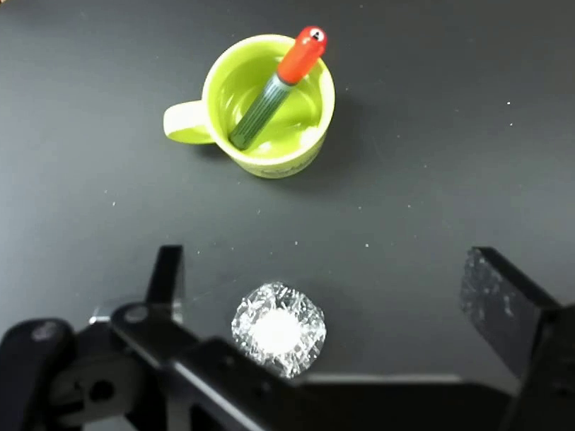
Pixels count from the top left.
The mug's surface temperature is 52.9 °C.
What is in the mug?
A marker with a red cap is in the mug.

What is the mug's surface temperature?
The mug's surface temperature is 52.9 °C.

Looking at this photo, would you say the black table at x=22, y=188 is nearer to the camera than the mug at x=286, y=167? Answer yes or no.
no

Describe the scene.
A yellow-green mug with a red-capped marker in it is on a dark surface. A shiny, silvery, crumpled round object lies nearby. Parts of a black gripper show along the bottom and right edges.

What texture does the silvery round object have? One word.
Crumpled

